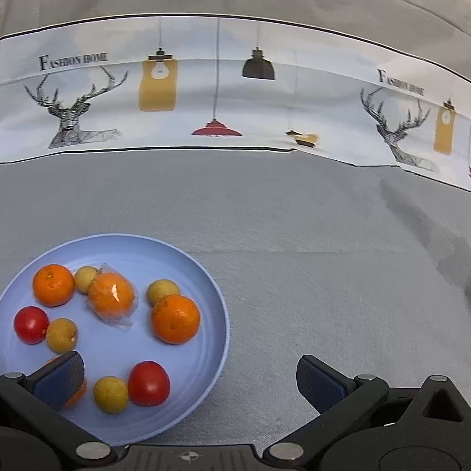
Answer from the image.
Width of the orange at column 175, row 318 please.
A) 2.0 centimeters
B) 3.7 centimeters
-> B) 3.7 centimeters
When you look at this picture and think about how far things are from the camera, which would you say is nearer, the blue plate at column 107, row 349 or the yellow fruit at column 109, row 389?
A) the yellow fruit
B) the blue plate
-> A) the yellow fruit
